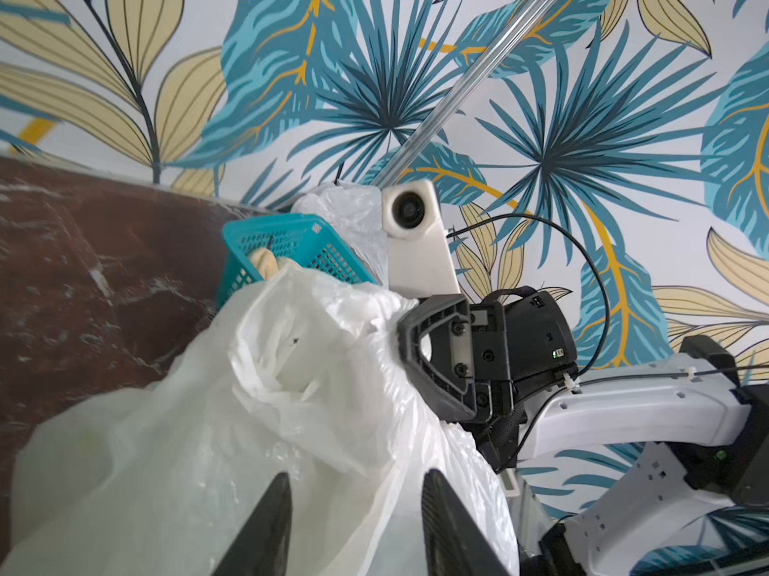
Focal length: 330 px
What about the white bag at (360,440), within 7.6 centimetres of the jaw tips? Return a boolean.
True

